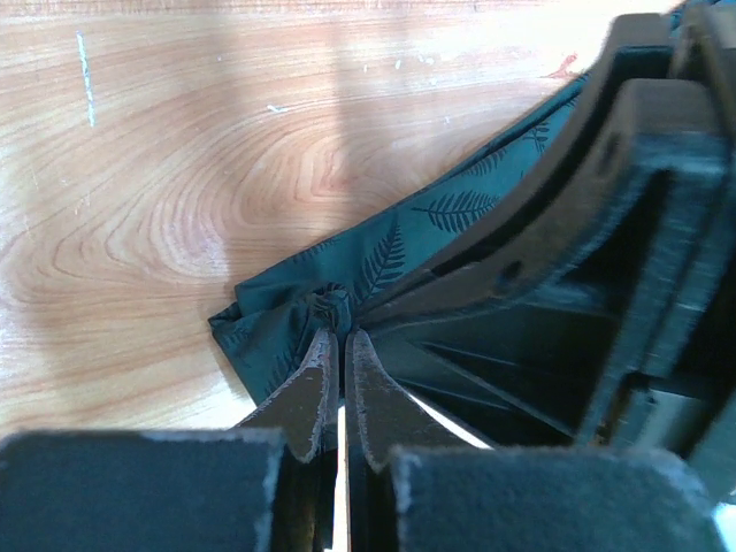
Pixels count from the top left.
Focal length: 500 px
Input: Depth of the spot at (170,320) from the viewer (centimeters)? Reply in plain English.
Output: The distance from the camera to the spot at (170,320) is 15.2 centimeters.
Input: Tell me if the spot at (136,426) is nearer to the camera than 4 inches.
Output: no
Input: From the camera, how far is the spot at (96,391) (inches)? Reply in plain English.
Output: From the lens, the spot at (96,391) is about 5.6 inches away.
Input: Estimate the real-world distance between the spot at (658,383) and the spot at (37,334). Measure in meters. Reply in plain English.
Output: The spot at (658,383) and the spot at (37,334) are 0.151 meters apart.
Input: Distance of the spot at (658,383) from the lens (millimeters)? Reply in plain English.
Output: The spot at (658,383) lies at roughly 96 millimeters from the camera.
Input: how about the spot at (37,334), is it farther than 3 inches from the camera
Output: yes
